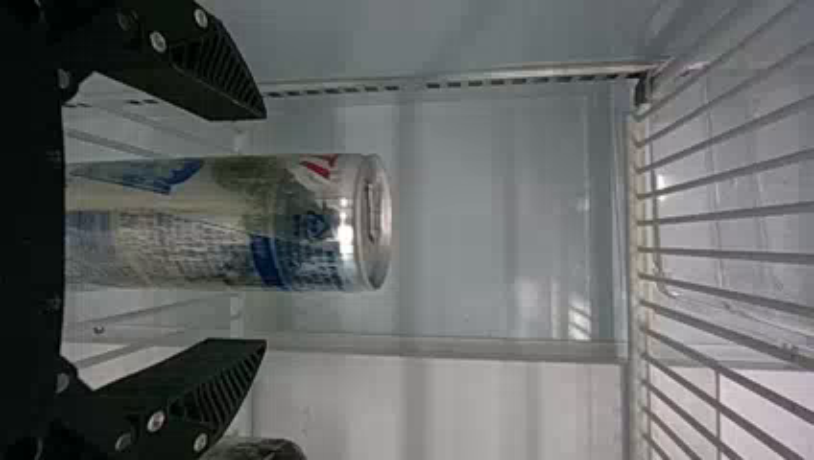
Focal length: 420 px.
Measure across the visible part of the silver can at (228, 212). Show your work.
True size ≈ 4.8 cm
Opposite edges: (228, 158), (228, 288)
Size in pixels = 288 - 158 = 130 px
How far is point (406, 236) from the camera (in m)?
0.31
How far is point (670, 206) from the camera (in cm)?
23.1
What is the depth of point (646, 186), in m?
0.26
